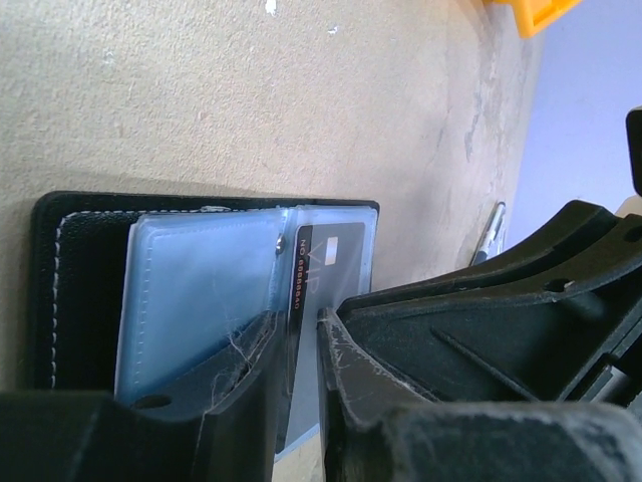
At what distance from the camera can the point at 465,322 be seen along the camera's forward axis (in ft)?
0.517

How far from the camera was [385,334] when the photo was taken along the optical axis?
0.161 metres

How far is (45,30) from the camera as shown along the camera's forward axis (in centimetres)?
7.7

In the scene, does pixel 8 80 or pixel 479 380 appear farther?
pixel 479 380

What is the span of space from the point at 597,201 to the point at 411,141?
1.696 ft

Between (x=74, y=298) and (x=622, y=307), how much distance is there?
0.167m

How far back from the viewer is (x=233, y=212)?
118mm

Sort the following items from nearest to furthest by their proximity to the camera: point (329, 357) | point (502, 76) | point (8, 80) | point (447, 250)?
point (8, 80) → point (329, 357) → point (447, 250) → point (502, 76)

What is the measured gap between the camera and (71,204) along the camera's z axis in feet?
0.270

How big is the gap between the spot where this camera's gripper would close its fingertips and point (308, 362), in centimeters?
2.5

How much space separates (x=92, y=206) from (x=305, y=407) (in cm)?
11.7

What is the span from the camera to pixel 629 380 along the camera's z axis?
0.151 meters

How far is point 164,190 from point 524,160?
2.232 ft

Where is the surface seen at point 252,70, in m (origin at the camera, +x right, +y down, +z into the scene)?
(-0.020, -0.049, 0.125)

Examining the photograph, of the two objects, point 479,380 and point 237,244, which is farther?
point 479,380

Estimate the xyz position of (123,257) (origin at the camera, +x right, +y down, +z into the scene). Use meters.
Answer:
(-0.043, 0.004, 0.094)

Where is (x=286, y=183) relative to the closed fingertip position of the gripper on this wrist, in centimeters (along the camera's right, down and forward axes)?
(-0.4, -4.6, 0.1)

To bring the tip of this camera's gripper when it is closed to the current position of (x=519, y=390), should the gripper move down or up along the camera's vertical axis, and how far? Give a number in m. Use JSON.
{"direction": "down", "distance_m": 0.027}

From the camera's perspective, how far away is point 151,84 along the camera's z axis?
0.097m

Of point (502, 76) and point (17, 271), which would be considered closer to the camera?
point (17, 271)

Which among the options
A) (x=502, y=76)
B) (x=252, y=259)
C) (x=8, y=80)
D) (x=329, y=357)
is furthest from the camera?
(x=502, y=76)

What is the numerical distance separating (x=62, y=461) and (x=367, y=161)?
0.183 meters

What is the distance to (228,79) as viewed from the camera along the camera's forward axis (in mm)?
117

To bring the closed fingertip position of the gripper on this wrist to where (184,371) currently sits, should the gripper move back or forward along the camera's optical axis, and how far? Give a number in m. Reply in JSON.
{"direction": "back", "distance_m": 0.044}

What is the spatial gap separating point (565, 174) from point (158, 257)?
691 millimetres

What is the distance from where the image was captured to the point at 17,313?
3.20 inches

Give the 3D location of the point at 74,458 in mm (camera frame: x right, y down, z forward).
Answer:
(-17, 15, 30)
